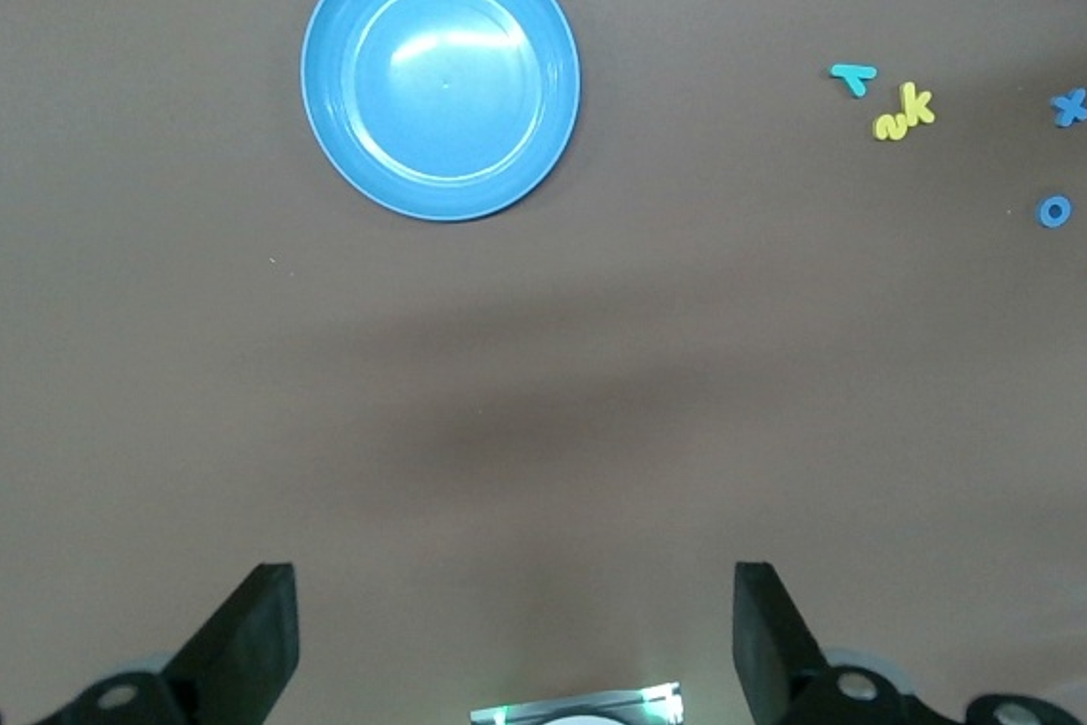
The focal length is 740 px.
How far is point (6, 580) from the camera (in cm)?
61.9
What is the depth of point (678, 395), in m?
0.612
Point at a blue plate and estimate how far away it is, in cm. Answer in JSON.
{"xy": [441, 65], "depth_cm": 54.0}
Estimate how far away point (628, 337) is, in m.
0.599
